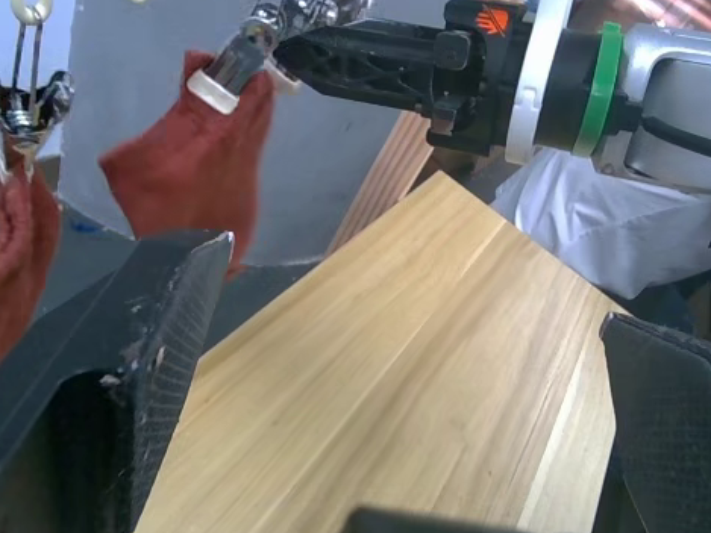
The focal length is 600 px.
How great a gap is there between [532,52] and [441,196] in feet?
1.378

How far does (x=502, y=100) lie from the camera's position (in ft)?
0.748

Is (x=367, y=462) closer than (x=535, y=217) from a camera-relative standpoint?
Yes

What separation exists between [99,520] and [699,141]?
21.5 cm

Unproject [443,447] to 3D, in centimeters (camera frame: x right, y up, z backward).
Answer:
(6.3, -12.9, -42.6)

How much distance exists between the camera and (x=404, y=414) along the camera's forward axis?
1.439 feet

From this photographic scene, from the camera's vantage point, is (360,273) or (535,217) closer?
(360,273)

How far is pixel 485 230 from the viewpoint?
1.997ft

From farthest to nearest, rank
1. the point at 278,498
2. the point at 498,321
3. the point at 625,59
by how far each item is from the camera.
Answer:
the point at 498,321
the point at 278,498
the point at 625,59

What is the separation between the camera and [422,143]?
565 mm

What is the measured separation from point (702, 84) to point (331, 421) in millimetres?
314

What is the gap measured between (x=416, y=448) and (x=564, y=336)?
20.6 cm

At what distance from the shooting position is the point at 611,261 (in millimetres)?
954

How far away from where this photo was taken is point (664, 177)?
22.5 cm

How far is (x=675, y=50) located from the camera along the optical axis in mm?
207

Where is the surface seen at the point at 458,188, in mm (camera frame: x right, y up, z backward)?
(113, 86, -656)

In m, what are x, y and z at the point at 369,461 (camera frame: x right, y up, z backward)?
(0.009, -0.132, -0.409)

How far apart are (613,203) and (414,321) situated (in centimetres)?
56.4

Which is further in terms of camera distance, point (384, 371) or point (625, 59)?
point (384, 371)

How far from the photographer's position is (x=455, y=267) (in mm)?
559

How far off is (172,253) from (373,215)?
0.556 metres

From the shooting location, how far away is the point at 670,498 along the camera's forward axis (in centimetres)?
8.1

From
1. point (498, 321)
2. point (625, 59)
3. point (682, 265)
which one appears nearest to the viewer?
point (625, 59)
